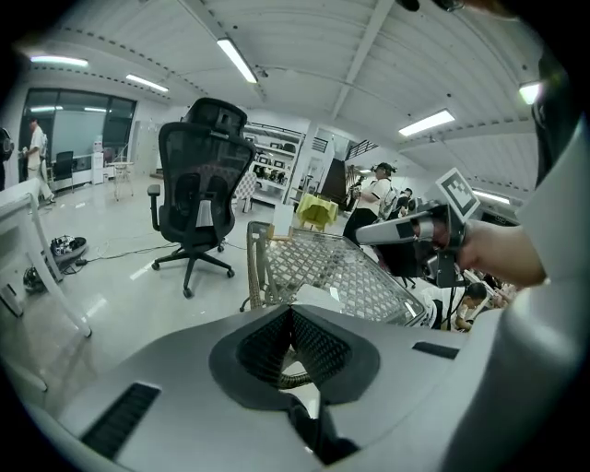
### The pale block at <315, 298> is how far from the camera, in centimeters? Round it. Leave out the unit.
34

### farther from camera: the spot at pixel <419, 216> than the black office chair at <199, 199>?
no

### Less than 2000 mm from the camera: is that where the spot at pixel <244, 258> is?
yes

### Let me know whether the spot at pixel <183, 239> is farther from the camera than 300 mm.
yes

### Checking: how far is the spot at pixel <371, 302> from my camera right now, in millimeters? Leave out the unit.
384

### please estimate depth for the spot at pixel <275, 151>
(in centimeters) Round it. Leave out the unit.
313

